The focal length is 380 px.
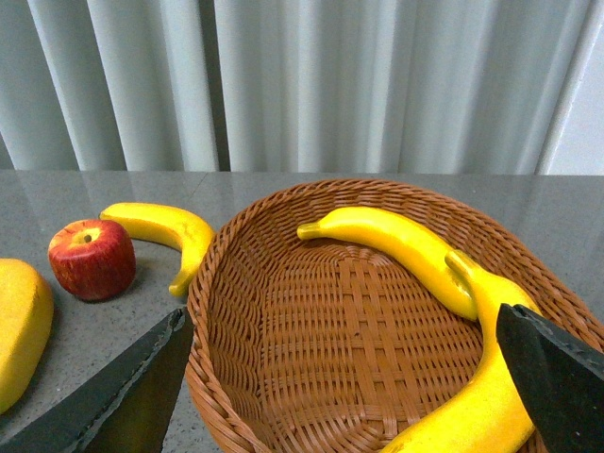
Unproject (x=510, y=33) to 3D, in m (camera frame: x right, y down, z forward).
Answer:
(0.305, -0.291, 0.547)

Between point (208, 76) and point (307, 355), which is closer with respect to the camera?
point (307, 355)

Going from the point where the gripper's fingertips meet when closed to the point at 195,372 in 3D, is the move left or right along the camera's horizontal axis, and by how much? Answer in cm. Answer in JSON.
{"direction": "left", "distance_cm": 6.3}

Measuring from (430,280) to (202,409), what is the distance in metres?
0.216

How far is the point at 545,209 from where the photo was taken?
1.692ft

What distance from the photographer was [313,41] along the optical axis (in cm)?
53.7

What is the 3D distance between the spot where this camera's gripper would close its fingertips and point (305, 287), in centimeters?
24.3

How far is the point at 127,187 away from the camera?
0.573m

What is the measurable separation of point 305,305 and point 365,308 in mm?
51

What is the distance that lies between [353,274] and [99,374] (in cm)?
29.8

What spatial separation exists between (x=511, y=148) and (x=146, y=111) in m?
0.609

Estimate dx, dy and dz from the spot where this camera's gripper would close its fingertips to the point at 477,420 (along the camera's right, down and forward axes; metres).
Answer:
(0.080, 0.073, 0.087)

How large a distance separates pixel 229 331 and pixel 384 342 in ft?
0.385

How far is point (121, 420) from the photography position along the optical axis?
7.2 cm

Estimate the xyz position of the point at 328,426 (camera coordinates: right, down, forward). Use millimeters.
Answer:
(16, 119, 228)

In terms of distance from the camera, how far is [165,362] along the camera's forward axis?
86mm

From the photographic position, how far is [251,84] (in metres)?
0.582

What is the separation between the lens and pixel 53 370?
27.7cm

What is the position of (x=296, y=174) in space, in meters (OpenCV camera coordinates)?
(-0.009, -0.096, 0.631)

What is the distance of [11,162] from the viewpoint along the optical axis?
2.101 feet

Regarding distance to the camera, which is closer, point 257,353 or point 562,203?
point 257,353

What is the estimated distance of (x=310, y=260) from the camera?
0.377m

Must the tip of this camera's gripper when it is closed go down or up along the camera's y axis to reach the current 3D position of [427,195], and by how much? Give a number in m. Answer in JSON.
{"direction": "up", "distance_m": 0.059}

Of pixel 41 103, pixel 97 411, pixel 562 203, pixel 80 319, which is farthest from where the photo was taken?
pixel 41 103

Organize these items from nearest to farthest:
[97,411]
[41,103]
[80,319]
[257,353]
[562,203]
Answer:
1. [97,411]
2. [257,353]
3. [80,319]
4. [562,203]
5. [41,103]

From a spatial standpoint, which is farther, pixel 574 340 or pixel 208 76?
pixel 208 76

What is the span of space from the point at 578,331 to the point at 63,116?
73.7 centimetres
